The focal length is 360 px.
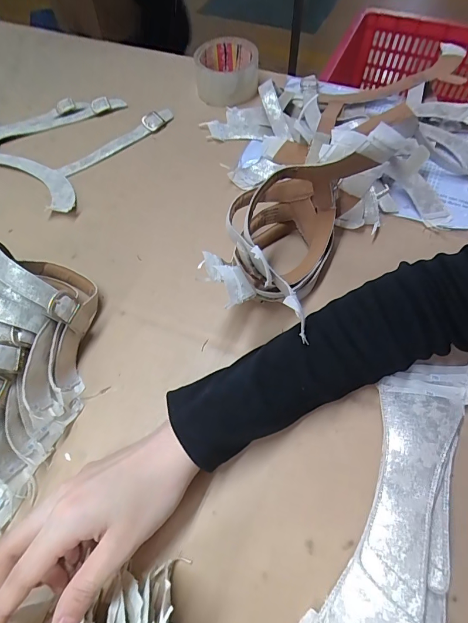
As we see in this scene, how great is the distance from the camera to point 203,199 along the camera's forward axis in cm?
43.8

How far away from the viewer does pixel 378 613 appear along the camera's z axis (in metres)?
0.231

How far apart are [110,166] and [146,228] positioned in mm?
112

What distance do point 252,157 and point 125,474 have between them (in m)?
0.391

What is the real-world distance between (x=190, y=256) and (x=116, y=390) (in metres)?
0.165

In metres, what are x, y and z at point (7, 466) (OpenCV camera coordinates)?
(-0.175, 0.121, 0.282)

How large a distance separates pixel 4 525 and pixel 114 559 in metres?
0.109

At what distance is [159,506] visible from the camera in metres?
0.239

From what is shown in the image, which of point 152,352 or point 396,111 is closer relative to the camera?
point 152,352

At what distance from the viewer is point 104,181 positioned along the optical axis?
45.7 cm

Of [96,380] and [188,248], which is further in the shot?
[188,248]

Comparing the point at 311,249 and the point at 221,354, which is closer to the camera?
the point at 221,354

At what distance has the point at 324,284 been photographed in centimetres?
37.1

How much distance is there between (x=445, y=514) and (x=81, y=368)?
1.039ft

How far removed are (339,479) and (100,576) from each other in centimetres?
17.7

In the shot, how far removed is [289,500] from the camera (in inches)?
10.92

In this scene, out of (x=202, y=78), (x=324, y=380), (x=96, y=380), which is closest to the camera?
(x=324, y=380)

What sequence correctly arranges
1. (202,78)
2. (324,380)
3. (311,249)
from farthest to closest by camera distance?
(202,78)
(311,249)
(324,380)

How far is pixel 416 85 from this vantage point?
1.619ft

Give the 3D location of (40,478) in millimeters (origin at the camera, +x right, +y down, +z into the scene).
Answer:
(-156, 135, 293)

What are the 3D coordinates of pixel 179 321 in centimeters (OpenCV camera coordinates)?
(-5.3, 1.0, 35.7)

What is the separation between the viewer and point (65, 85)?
0.584 m

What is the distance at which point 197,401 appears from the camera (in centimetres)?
27.1
